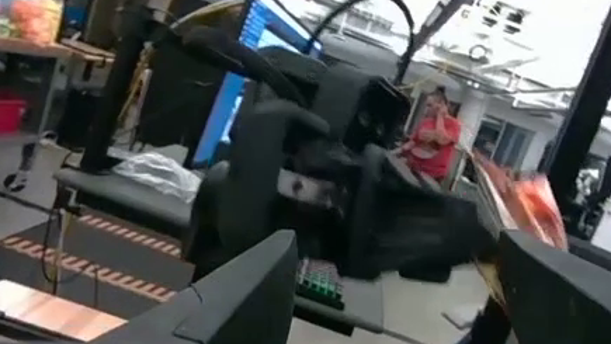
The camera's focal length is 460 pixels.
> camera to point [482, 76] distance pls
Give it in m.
around 4.95 meters
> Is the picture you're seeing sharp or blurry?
It is blurry, especially around the dark robot parts in the middle.
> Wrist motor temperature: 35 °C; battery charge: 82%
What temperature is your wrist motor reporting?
My wrist motor is reporting 35 °C.
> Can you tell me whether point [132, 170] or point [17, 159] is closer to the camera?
point [132, 170]
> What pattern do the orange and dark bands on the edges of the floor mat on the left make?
Striped
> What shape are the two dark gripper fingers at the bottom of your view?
Angular and wedge-like
